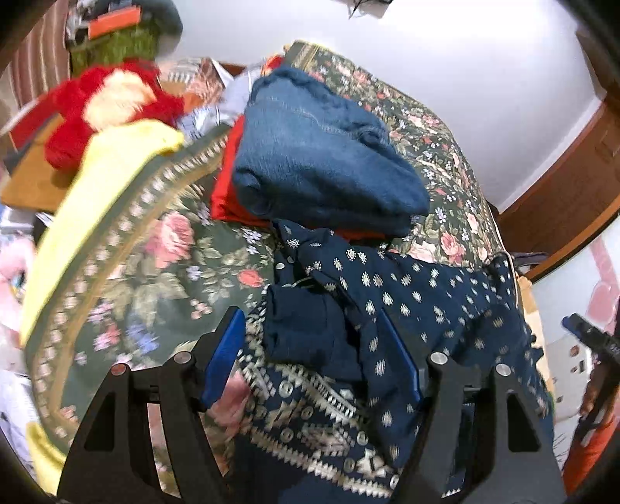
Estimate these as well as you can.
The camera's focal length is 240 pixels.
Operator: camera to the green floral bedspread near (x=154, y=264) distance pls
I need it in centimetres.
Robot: 17.0 cm
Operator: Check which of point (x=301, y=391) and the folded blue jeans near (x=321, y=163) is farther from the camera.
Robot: The folded blue jeans near (x=321, y=163)
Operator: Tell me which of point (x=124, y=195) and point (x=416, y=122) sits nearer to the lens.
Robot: Point (x=124, y=195)
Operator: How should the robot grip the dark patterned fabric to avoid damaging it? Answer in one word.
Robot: Gently
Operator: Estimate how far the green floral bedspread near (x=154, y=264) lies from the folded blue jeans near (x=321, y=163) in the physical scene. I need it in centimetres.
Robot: 17.8 cm
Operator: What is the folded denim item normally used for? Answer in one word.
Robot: Wearing
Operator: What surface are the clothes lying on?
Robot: They are lying on a bed with a green floral cover.
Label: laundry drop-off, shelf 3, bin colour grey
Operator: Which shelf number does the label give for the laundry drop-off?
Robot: The label gives shelf 3.
